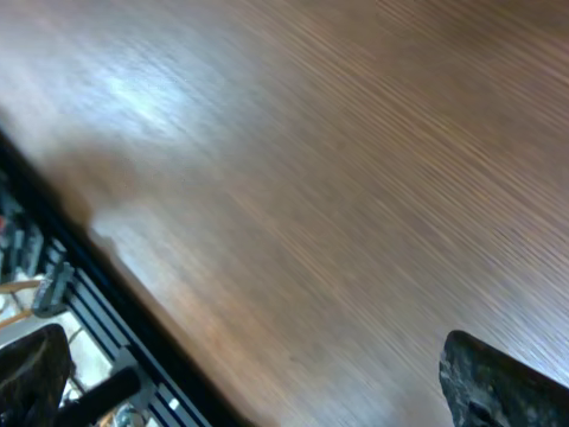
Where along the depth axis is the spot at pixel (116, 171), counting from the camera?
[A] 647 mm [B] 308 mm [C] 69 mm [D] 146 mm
[B] 308 mm

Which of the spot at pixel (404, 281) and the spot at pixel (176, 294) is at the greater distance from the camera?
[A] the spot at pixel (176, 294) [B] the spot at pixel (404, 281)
[A] the spot at pixel (176, 294)

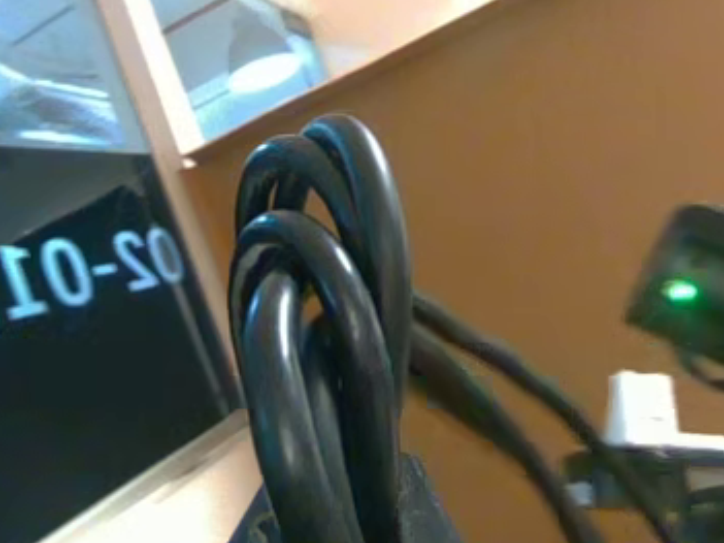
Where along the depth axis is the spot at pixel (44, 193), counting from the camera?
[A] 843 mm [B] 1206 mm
[A] 843 mm

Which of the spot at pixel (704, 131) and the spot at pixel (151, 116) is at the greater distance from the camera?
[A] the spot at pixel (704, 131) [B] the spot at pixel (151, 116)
[B] the spot at pixel (151, 116)

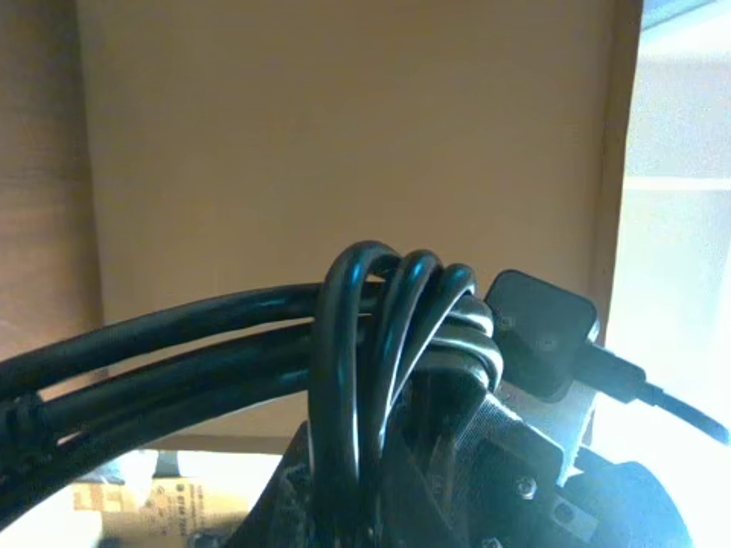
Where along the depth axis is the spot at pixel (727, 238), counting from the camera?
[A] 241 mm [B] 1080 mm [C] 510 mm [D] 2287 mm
[D] 2287 mm

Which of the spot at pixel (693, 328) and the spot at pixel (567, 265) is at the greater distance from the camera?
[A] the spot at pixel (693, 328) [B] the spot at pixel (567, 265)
[A] the spot at pixel (693, 328)

